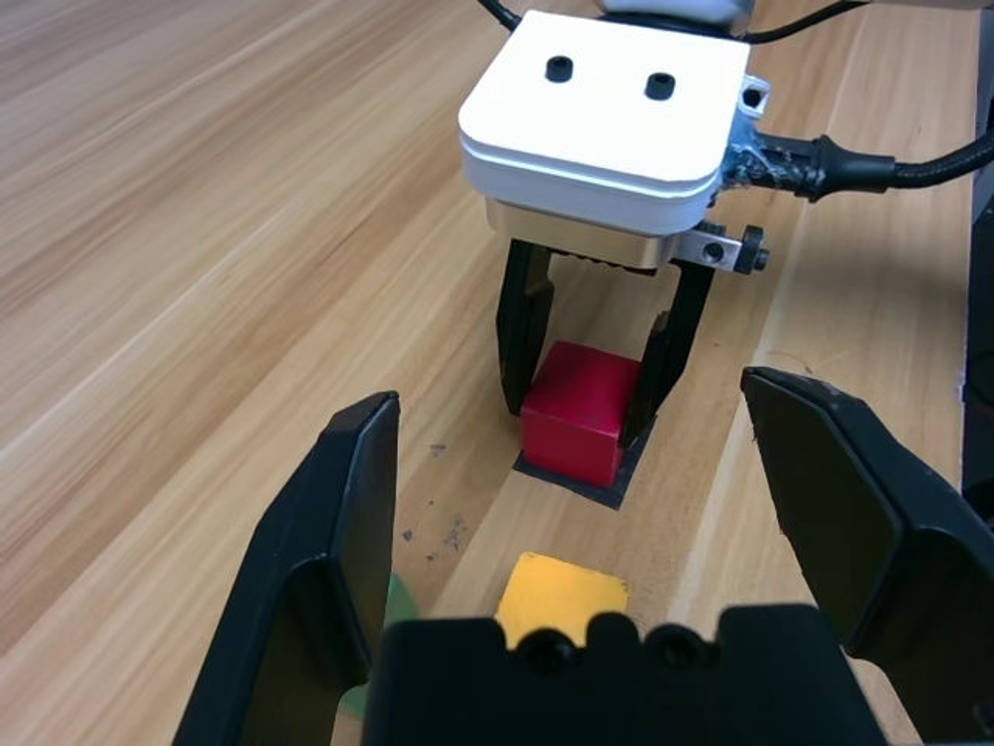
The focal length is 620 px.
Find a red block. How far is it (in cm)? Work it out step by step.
Pixel: (581, 409)
Opposite edges: (560, 473), (594, 348)
Size in pixels = sqrt((594 - 560)**2 + (473 - 348)**2) = 130 px
Real size ~ 5.7 cm
Depth = focal length * real size / size in pixels = 620 * 5.7 / 130 = 27.2 cm
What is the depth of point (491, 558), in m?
0.251
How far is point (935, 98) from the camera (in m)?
0.451
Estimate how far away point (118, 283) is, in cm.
36.6
